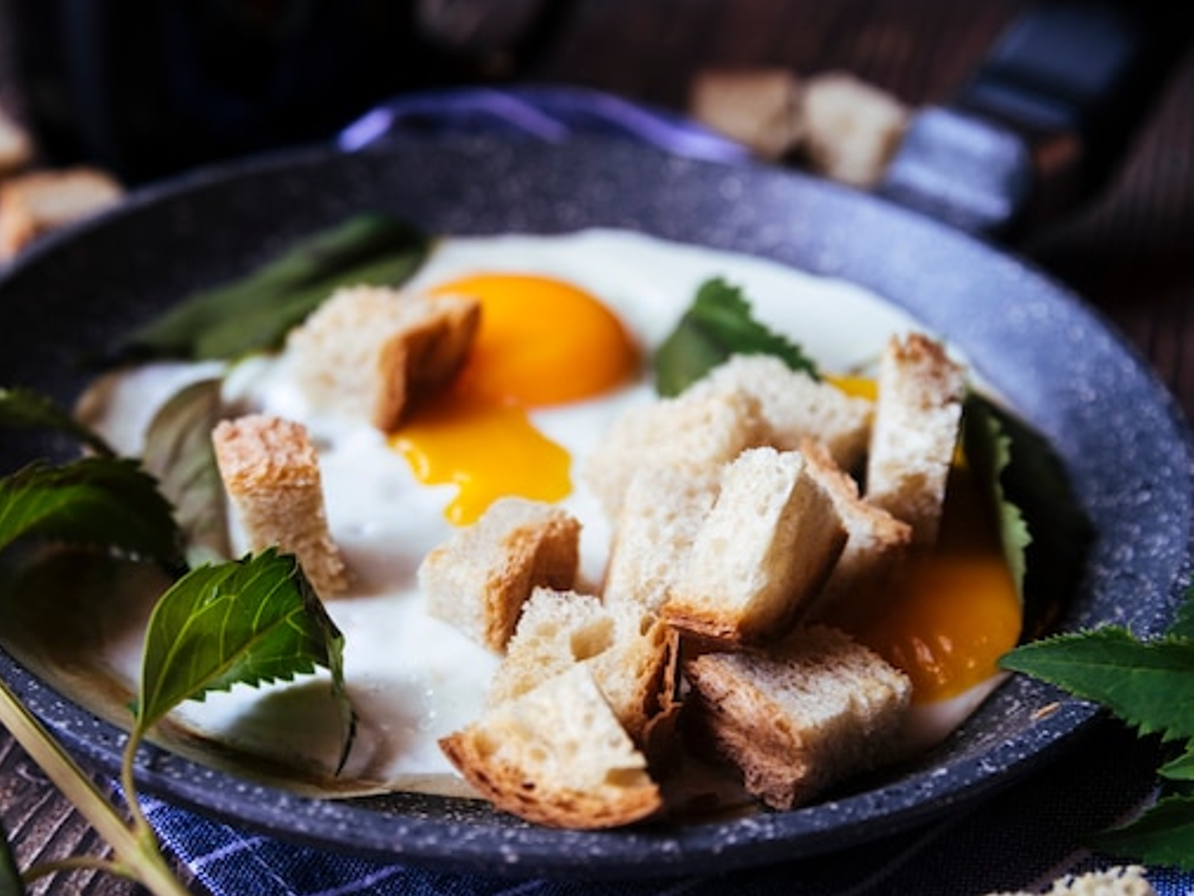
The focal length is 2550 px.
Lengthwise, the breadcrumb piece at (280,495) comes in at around 3 centimetres.
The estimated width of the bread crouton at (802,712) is 3 centimetres.
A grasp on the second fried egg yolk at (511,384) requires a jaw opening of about 4 centimetres.
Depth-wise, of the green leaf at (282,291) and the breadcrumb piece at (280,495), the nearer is the breadcrumb piece.
